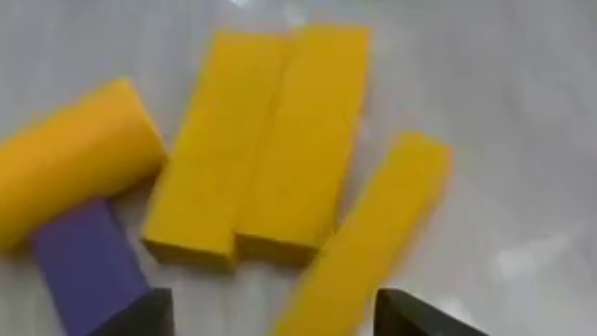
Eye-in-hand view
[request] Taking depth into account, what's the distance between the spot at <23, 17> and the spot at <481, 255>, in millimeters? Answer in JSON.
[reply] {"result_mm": 186}
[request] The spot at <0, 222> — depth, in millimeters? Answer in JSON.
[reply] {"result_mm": 152}
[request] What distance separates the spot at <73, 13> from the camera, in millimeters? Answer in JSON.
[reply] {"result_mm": 225}
